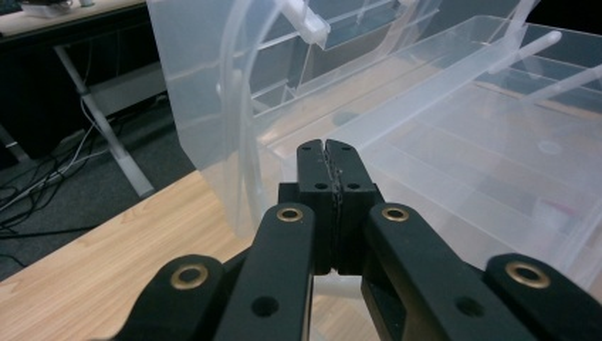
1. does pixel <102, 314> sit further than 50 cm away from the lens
nope
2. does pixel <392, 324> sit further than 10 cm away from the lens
nope
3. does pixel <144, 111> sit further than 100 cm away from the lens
yep
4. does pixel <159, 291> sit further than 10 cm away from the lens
nope
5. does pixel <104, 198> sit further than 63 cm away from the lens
yep
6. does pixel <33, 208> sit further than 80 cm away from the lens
yep
